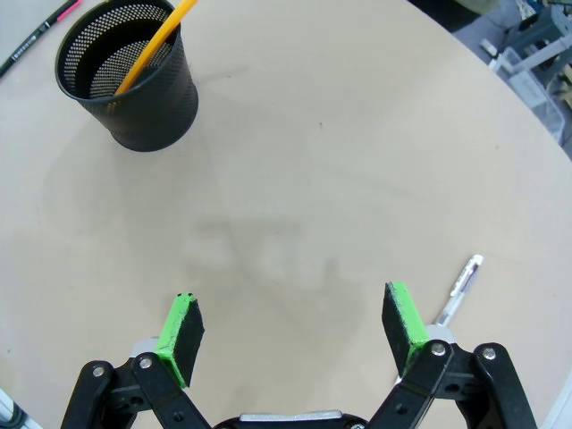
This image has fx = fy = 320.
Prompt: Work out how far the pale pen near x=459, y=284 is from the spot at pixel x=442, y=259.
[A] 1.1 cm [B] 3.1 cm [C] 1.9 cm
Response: [B] 3.1 cm

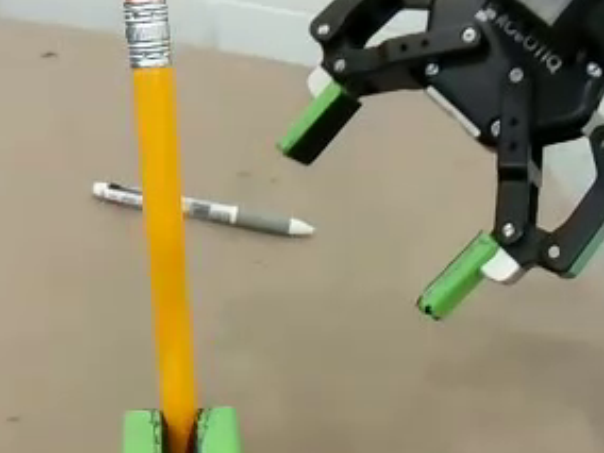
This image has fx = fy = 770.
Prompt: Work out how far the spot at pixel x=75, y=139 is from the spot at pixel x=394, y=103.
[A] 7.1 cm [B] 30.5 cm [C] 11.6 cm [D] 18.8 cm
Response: [B] 30.5 cm

